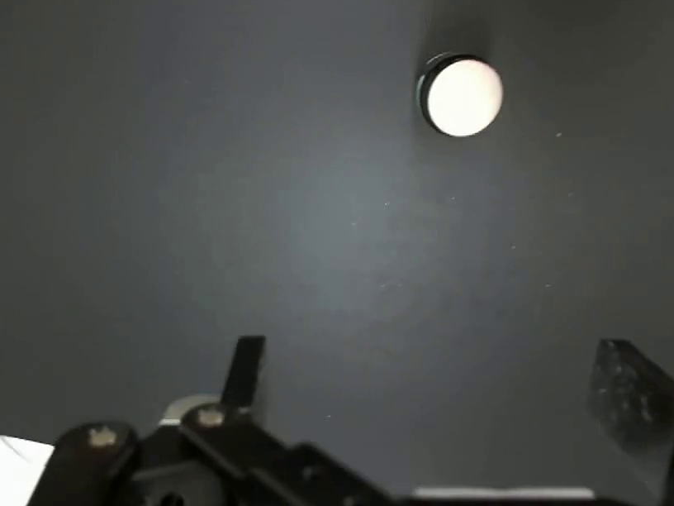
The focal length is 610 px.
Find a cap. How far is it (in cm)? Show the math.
Location: (465, 98)
Edges: (457, 136), (461, 55)
Size in the image = sqrt((461 - 457)^2 + (136 - 55)^2) = 81 px
True size: about 5.9 cm
Distance = focal length * true size / size in the image = 610 * 5.9 / 81 = 44.4 cm
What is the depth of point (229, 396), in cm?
12.6
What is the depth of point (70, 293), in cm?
68.3
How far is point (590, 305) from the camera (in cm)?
64.2
